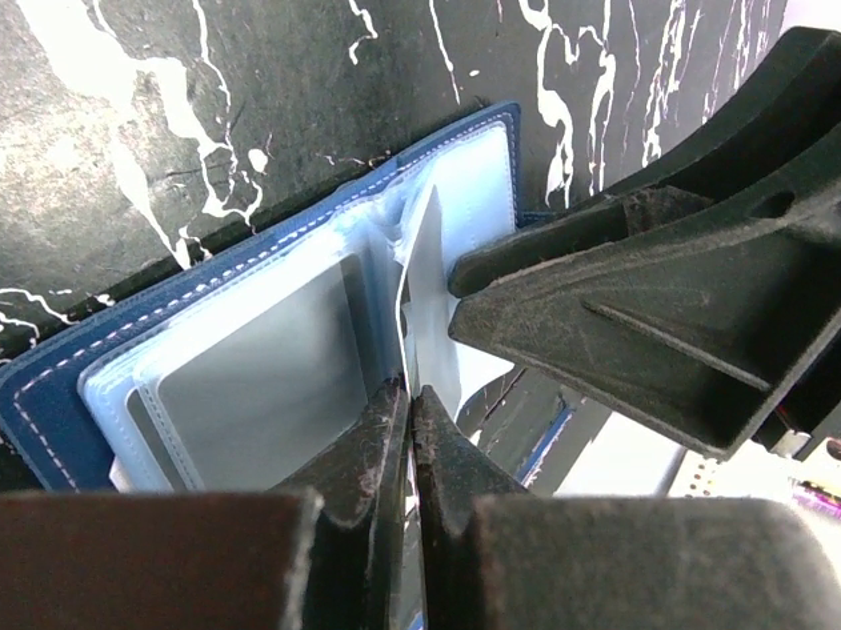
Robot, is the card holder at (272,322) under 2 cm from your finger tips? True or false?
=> false
